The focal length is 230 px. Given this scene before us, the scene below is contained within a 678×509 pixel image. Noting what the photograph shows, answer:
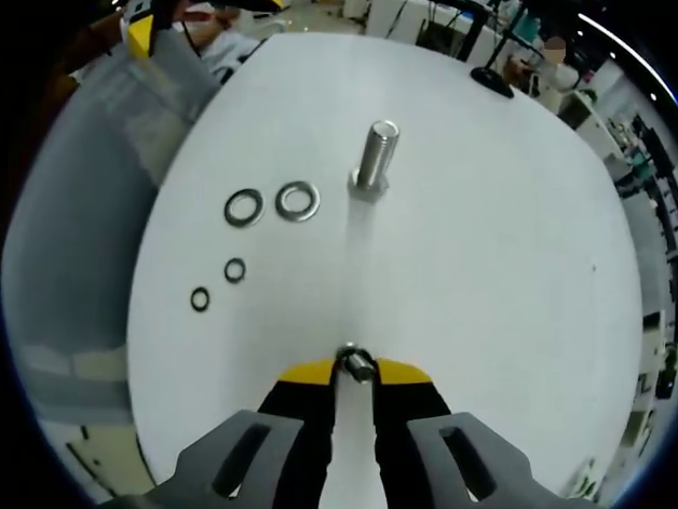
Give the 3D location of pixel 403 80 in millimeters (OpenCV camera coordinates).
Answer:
(90, -254, 252)

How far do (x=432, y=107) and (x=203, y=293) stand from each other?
1.062 ft

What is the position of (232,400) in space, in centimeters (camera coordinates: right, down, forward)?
(-7.8, 10.4, 12.7)

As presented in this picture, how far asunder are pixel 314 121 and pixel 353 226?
127 mm

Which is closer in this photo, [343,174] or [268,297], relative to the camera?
[268,297]

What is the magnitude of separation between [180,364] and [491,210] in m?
0.310

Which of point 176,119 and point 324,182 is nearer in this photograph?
point 324,182

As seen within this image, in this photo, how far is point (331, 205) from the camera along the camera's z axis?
0.177 meters

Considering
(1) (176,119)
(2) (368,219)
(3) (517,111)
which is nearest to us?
(2) (368,219)

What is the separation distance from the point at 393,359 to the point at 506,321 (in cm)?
11.2

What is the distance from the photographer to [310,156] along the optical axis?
19.2cm

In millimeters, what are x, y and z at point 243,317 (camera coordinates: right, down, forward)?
(-67, 44, 147)

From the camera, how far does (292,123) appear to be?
0.206m

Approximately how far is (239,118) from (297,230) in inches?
6.46

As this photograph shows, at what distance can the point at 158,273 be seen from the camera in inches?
5.94

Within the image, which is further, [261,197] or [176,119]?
[176,119]

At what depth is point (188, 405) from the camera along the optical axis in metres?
0.121

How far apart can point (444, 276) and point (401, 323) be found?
52 mm

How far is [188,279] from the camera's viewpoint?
152 millimetres

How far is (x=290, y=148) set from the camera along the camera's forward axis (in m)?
0.194

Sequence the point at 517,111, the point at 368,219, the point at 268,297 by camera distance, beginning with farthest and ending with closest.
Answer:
the point at 517,111 → the point at 368,219 → the point at 268,297

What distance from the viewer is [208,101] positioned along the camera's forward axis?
236mm

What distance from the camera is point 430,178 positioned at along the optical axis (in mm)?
194
